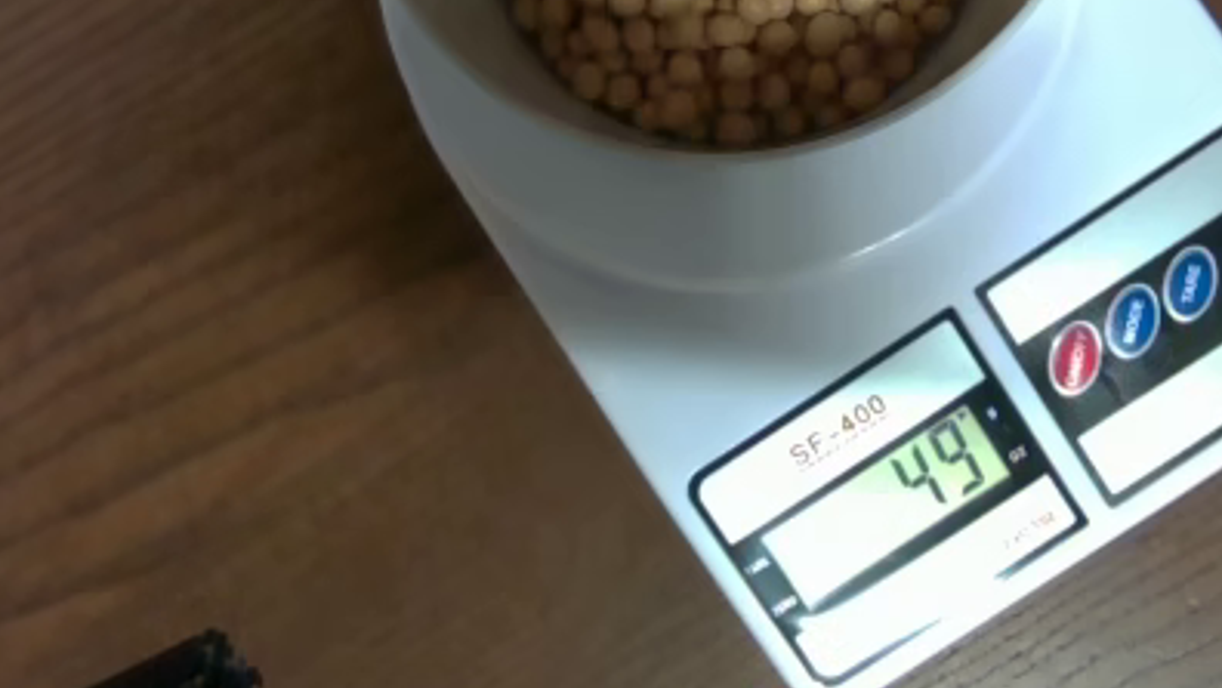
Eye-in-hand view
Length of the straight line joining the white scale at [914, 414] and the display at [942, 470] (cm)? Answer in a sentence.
I'd say 1.3 cm.

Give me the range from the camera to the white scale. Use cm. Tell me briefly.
About 21.1 cm from the camera.

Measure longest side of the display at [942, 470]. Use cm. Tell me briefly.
Probably 5.1 cm.

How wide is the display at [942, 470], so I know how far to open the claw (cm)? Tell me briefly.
Around 1.7 cm, I'd say.

